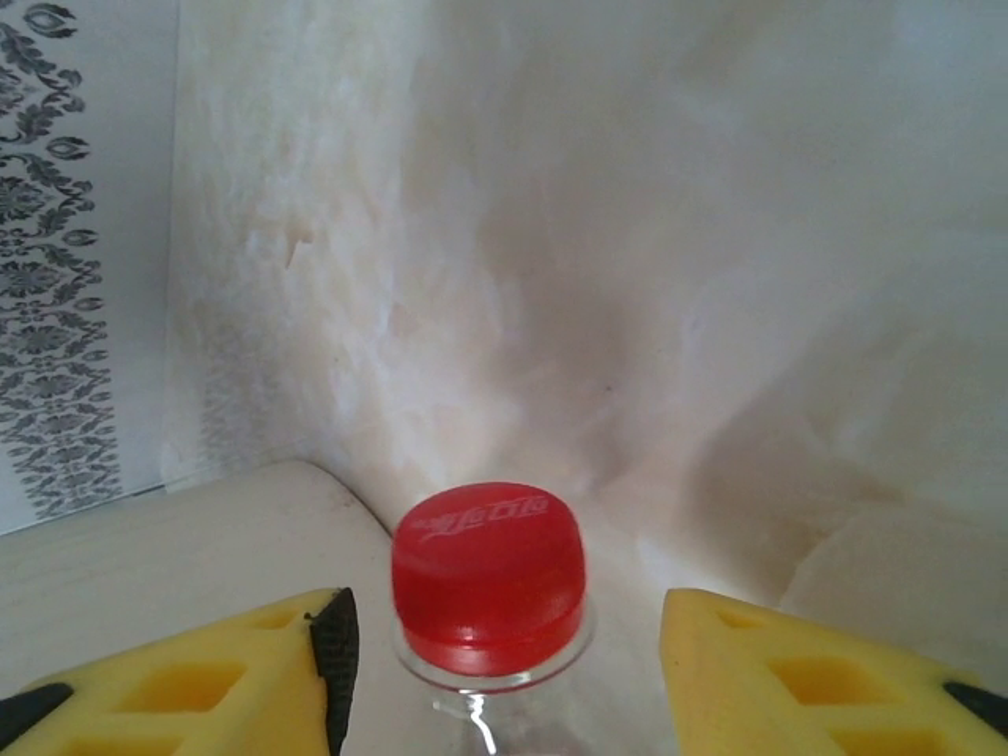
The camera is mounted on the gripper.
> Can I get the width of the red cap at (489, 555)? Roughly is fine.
3 cm.
